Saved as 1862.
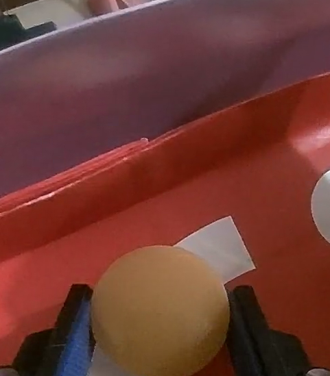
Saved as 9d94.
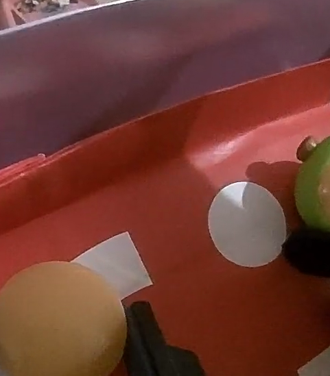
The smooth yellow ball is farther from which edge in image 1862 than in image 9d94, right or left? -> left
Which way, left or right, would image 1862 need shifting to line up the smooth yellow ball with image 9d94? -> left
